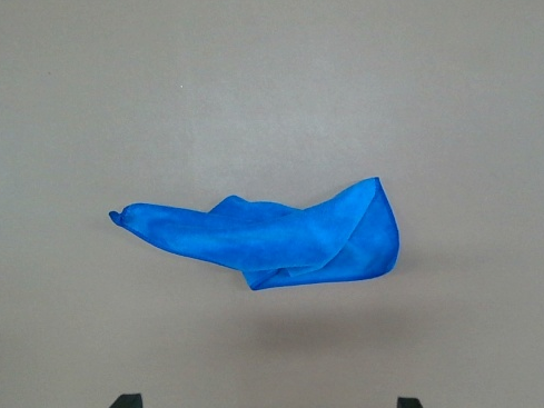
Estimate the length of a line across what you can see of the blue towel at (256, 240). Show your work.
True span ~ 28.4 cm
Endpoints: (165, 250), (396, 225)
Apparent span = sqrt((396 - 165)**2 + (250 - 225)**2) = 232 px
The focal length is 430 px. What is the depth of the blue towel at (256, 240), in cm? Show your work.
Distance from the camera = focal length * true span / apparent span = 430 * 28.4 / 232 = 52.6 cm
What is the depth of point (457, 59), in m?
0.510
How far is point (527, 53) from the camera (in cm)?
51.0
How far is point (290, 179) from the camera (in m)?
0.531
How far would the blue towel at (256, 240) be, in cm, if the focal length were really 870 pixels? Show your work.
Distance from the camera = focal length * true span / apparent span = 870 * 28.4 / 232 = 106.5 cm
